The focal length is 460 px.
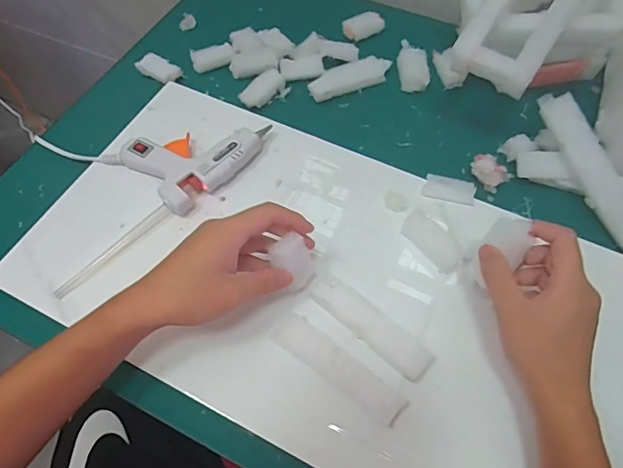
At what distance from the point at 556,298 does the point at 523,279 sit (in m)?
0.066

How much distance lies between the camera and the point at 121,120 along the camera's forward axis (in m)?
0.549

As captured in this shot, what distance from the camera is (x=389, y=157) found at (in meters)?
0.526

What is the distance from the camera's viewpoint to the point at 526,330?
33.3 cm

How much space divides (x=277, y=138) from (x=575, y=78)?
377 mm

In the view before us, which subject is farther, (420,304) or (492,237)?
(420,304)

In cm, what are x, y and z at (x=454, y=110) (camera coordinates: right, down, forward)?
(17.1, -14.8, 55.3)

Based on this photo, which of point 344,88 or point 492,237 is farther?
point 344,88

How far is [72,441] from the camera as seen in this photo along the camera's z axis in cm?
54.5

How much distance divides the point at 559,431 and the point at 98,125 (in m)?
0.543

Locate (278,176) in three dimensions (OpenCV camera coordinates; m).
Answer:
(-0.035, -0.062, 0.496)

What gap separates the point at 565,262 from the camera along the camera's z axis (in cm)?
34.0

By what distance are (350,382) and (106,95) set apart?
1.463 ft

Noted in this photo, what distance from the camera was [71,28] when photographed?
1.153 metres

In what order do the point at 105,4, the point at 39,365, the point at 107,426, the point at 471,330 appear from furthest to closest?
the point at 105,4 → the point at 107,426 → the point at 471,330 → the point at 39,365

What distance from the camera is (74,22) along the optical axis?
1.122 metres

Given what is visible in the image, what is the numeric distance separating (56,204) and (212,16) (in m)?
0.347

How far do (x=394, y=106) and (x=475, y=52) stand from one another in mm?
134

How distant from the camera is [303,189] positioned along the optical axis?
1.606 ft

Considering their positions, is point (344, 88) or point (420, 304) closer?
point (420, 304)

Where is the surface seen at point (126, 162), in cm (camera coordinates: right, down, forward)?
(-19.9, -7.6, 49.7)

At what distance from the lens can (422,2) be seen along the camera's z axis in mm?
689

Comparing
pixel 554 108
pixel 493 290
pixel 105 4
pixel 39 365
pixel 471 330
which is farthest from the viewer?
pixel 105 4
